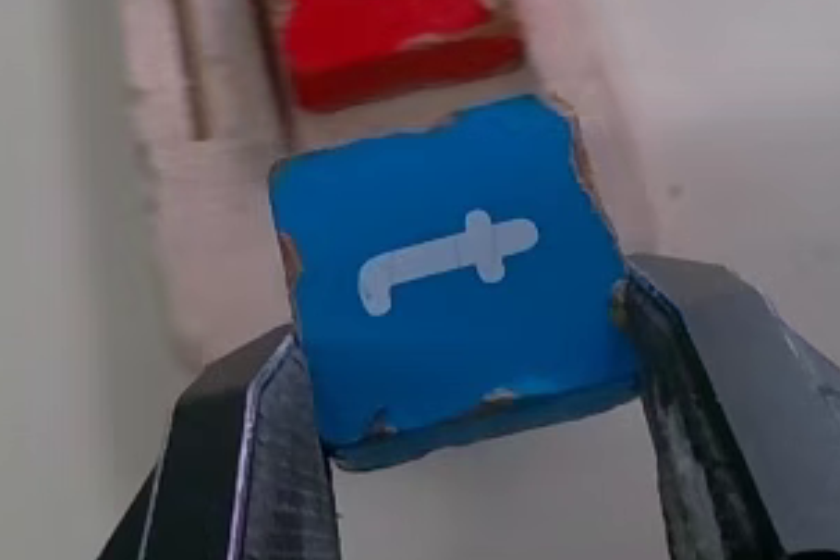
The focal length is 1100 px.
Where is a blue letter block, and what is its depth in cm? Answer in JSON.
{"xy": [450, 256], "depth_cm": 10.1}
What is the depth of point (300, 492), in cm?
8.5
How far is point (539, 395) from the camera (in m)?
0.096
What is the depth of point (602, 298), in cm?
9.8
